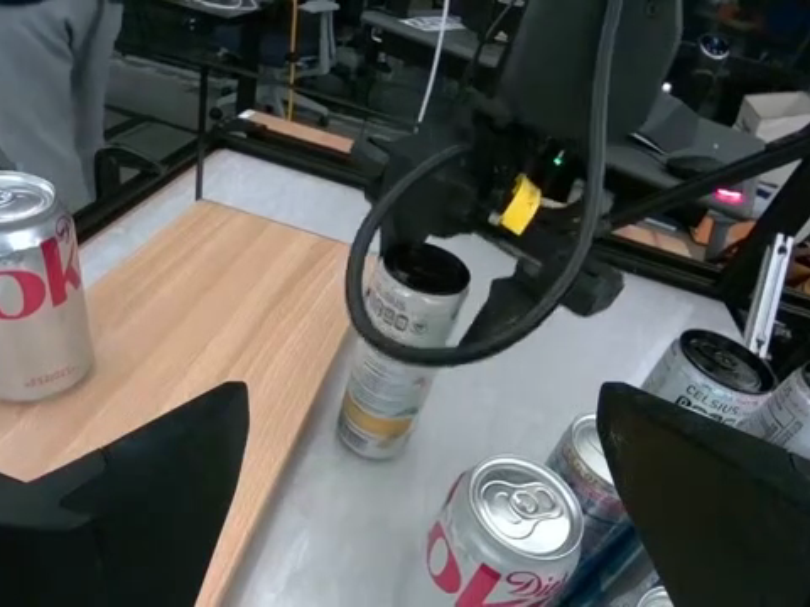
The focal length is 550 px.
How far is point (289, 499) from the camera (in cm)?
35.9
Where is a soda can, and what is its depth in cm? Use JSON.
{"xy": [711, 376], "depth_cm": 30.6}
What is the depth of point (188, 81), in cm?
336.5
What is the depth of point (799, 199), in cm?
63.4
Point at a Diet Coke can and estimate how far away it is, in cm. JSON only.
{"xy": [505, 531], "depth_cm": 23.9}
